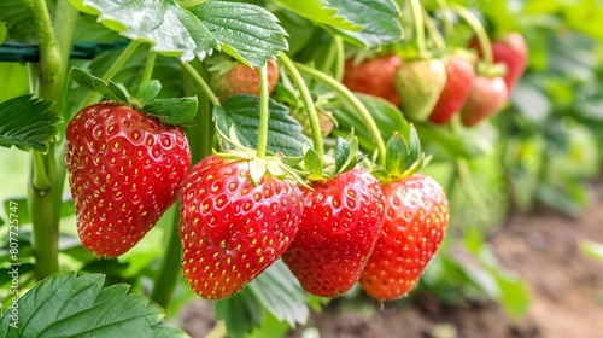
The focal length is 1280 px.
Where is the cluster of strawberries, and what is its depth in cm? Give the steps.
Pixel: (251, 209)
Edges: (70, 173), (435, 245)
Size in the image = √((435 − 70)² + (245 − 173)²) = 372 px
True size ≈ 10.6 cm
Depth = focal length × true size ÷ size in the image = 1280 × 10.6 ÷ 372 = 36.5 cm
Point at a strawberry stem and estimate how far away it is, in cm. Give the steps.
Pixel: (306, 104)
Edges: (284, 53), (323, 162)
Size in the image = √((323 − 284)² + (162 − 53)²) = 116 px
True size ≈ 3.4 cm
Depth = focal length × true size ÷ size in the image = 1280 × 3.4 ÷ 116 = 37.5 cm
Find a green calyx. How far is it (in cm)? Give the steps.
Pixel: (142, 98)
Edges: (71, 76), (194, 115)
Size in the image = √((194 − 71)² + (115 − 76)²) = 129 px
True size ≈ 3.6 cm
Depth = focal length × true size ÷ size in the image = 1280 × 3.6 ÷ 129 = 35.7 cm
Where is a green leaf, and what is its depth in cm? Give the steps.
Pixel: (250, 123)
Edges: (215, 106), (310, 143)
Size in the image = √((310 − 215)² + (143 − 106)²) = 102 px
True size ≈ 3.1 cm
Depth = focal length × true size ÷ size in the image = 1280 × 3.1 ÷ 102 = 38.9 cm
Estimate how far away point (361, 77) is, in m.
0.498
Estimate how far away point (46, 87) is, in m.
0.380
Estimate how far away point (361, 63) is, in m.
0.501
